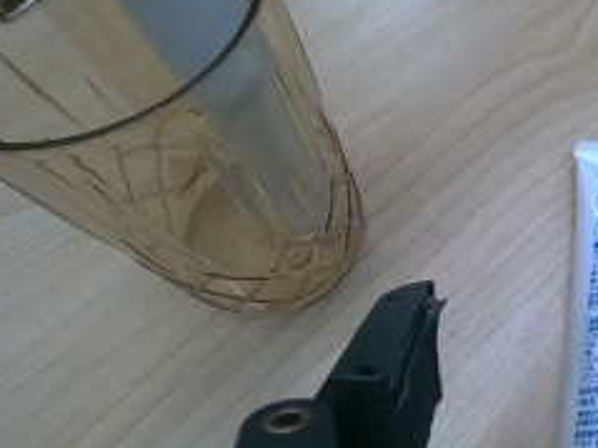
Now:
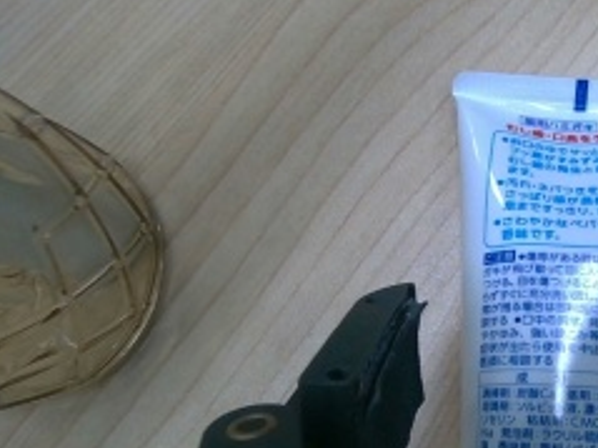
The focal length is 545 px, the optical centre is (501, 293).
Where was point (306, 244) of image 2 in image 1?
[460, 236]
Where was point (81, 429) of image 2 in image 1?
[283, 337]
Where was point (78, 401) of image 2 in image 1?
[285, 318]
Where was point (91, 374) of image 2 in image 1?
[303, 297]
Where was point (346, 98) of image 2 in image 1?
[499, 151]
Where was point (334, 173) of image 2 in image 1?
[485, 195]
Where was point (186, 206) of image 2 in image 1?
[382, 202]
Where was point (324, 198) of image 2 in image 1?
[476, 209]
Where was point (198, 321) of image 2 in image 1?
[378, 276]
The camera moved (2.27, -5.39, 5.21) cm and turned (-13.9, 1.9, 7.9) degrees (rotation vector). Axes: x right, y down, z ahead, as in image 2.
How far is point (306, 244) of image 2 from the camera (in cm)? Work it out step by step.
Same point in image 1: (460, 236)
Lens distortion: small
Without the rotation = (460, 236) rotated by (13.9, -1.9, -7.9) degrees = (422, 104)
Disparity in y = 104 - 244 = -140 px
Pixels from centre = 104 - 293 = -189 px
Depth = (focal length × move down - pixels from centre × move ahead) / disparity = (545 × (-5.39) - (-189) × 5.21) / (-140) = (-2937.55 - (-984.69)) / (-140) = -1952.86 / (-140) = 13.9 cm
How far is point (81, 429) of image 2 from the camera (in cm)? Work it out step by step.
Same point in image 1: (283, 337)
Lens distortion: small
Without the rotation = (283, 337) rotated by (13.9, -1.9, -7.9) degrees = (260, 236)
Disparity in y = 236 - 429 = -193 px
Pixels from centre = 236 - 293 = -57 px
Depth = (focal length × move down - pixels from centre × move ahead) / disparity = (545 × (-5.39) - (-57) × 5.21) / (-193) = (-2937.55 - (-296.97)) / (-193) = -2640.58 / (-193) = 13.7 cm
